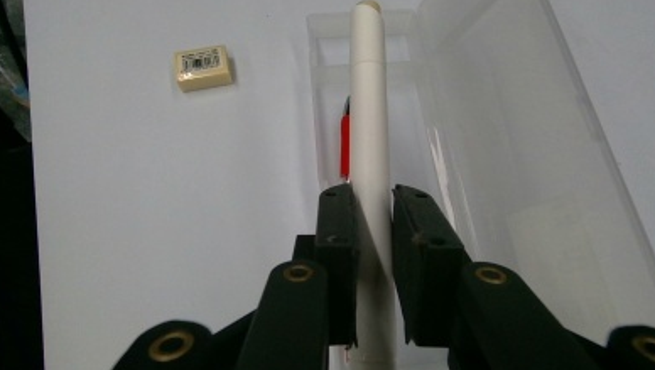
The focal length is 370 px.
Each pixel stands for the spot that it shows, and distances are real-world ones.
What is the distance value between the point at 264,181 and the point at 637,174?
8.78 inches

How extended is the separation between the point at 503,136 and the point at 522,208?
0.116 ft

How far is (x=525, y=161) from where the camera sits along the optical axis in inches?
6.24

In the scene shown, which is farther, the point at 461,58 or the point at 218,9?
the point at 218,9

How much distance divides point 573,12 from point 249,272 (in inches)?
11.40

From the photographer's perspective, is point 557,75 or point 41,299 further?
point 41,299

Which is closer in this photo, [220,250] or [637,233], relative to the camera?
[637,233]

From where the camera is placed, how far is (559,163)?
14.3cm

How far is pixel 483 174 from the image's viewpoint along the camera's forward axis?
0.615 feet

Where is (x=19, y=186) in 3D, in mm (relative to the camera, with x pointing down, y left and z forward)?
(1, 269, 325)

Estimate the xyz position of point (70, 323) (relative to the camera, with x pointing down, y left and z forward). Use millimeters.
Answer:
(69, 129, 185)

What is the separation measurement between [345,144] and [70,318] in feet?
0.554

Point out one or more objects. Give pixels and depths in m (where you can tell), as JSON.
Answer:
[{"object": "white pen", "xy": [367, 112], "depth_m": 0.095}, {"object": "open clear pencil case", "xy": [502, 154]}]

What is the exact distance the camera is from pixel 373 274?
0.084 m

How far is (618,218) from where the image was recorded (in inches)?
4.82

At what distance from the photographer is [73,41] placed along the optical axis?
0.251 m

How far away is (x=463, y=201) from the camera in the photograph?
0.684 ft

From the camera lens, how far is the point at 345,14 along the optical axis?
0.836 feet
